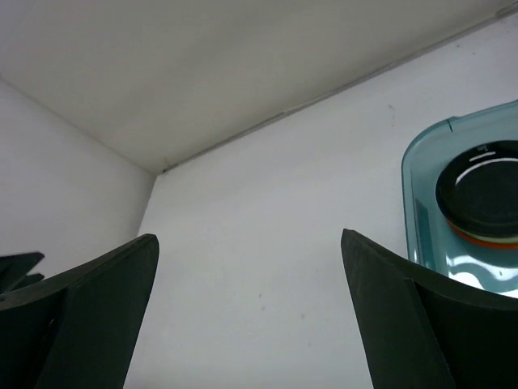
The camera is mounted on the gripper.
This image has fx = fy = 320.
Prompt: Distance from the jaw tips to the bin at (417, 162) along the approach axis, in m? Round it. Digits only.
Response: 0.27

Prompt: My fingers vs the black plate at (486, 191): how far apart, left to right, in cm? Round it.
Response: 31 right

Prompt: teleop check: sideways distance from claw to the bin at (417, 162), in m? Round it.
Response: 0.25 right

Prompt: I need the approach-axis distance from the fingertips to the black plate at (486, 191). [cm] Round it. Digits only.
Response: 20

